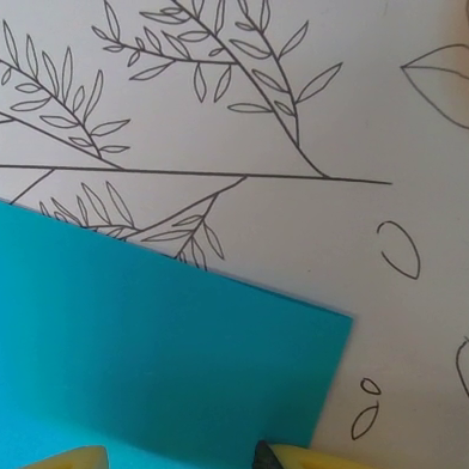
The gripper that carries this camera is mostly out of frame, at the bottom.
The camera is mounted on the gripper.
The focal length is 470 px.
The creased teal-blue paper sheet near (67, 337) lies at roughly 10 cm from the camera.
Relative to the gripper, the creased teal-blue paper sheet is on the left.
